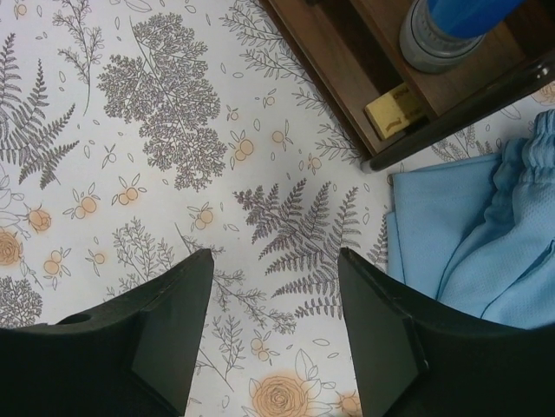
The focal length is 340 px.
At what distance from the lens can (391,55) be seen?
158 millimetres

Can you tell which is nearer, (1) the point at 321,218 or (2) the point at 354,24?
(2) the point at 354,24

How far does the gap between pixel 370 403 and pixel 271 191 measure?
0.564 feet

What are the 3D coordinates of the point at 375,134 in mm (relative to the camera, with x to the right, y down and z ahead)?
(57, -46, 199)

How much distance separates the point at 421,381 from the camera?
63mm

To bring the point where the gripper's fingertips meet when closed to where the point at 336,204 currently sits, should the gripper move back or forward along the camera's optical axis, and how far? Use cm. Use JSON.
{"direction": "forward", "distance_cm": 9.9}

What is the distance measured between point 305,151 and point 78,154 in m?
0.17

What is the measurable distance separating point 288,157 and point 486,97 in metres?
0.14

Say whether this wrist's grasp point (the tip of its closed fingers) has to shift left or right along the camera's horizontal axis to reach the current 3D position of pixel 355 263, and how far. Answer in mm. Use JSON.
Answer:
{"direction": "right", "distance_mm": 29}

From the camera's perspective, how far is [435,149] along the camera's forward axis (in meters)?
0.24

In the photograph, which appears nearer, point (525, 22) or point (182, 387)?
point (182, 387)

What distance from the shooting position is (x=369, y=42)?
0.19m

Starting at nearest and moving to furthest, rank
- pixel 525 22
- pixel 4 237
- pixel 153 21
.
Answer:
pixel 525 22 → pixel 153 21 → pixel 4 237

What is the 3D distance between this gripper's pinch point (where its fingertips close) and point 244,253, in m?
0.11

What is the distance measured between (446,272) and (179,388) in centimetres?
19.6

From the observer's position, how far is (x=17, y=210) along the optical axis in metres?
0.27

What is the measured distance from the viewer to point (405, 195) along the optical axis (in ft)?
0.76

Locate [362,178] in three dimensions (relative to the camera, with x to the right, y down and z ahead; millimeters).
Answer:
(61, -24, 246)

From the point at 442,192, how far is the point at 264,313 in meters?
0.16

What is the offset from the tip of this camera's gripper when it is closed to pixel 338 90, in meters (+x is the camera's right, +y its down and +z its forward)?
(0.037, -0.090, 0.050)

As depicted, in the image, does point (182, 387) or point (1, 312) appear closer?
point (182, 387)

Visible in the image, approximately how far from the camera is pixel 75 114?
0.852ft

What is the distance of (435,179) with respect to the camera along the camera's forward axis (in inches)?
9.28

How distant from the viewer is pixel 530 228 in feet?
0.62

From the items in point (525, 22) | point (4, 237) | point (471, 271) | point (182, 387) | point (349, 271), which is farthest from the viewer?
point (4, 237)

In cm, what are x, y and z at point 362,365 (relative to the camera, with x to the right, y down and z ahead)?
(2.7, 4.9, 10.8)

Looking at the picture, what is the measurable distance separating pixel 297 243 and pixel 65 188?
7.32 inches
